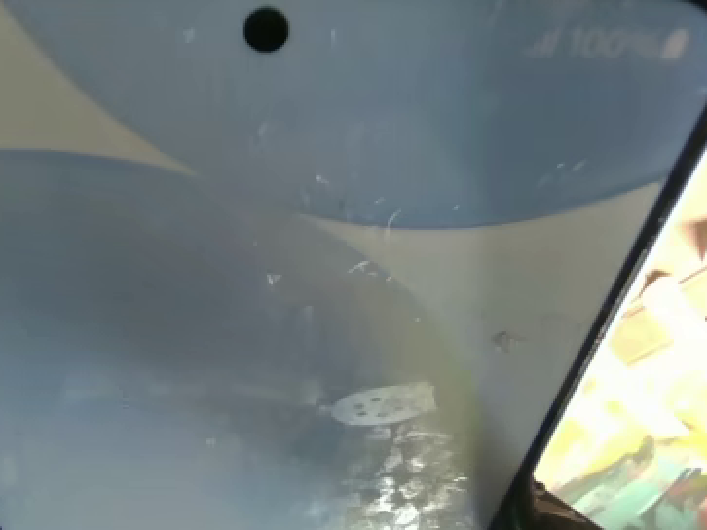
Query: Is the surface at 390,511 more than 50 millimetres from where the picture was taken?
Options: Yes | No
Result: Yes
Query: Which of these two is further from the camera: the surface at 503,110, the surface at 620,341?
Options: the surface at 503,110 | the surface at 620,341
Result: the surface at 620,341
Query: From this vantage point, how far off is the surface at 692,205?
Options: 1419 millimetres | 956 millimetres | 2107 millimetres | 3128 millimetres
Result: 956 millimetres
